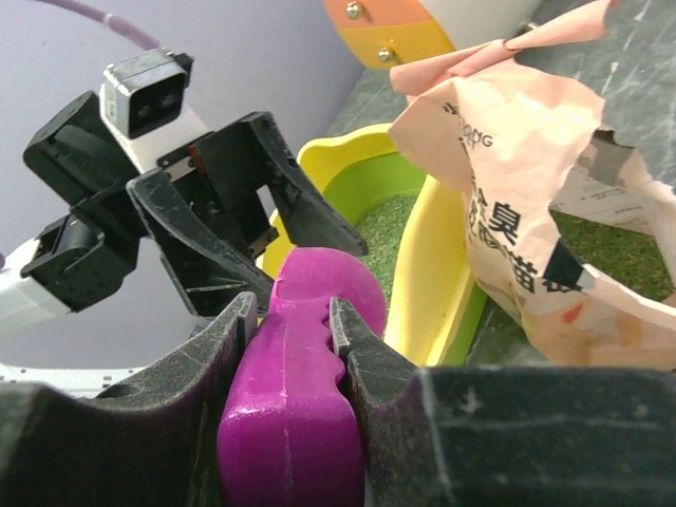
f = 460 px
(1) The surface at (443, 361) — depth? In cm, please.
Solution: 41.5 centimetres
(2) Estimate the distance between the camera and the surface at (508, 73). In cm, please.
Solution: 25.0 centimetres
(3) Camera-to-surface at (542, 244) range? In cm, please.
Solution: 26.2 centimetres
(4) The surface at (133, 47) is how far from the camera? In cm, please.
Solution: 69.8 centimetres
